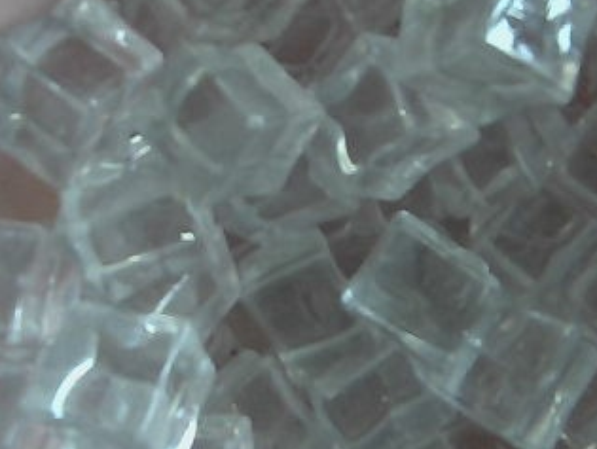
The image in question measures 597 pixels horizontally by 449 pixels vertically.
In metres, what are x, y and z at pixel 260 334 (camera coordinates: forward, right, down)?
(0.179, -0.008, 0.022)

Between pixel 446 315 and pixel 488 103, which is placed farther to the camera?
pixel 446 315

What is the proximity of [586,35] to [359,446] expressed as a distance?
0.300 ft

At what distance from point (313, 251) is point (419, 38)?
50 millimetres

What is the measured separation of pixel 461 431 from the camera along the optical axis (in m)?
0.183

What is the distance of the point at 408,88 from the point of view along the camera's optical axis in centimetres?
15.3

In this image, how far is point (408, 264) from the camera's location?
17.4cm

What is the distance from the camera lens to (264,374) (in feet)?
0.587

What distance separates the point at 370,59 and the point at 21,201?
6.7 cm

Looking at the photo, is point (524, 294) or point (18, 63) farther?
point (524, 294)

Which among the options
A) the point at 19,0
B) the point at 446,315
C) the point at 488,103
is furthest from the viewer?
the point at 446,315

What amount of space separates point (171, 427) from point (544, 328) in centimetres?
7.5

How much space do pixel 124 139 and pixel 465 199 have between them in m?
0.068

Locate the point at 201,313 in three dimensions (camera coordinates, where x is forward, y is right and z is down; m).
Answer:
(0.169, -0.018, 0.017)

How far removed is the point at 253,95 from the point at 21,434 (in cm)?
7.1

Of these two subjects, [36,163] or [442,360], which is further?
[442,360]

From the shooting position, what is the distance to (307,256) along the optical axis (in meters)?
0.176

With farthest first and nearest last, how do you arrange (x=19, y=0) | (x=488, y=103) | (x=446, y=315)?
(x=446, y=315), (x=488, y=103), (x=19, y=0)

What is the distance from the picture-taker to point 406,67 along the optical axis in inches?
5.95

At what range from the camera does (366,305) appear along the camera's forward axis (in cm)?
17.5

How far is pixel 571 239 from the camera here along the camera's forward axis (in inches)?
6.96

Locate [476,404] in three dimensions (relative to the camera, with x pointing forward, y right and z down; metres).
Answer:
(0.177, 0.035, 0.035)

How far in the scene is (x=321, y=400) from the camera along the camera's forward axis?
180 millimetres
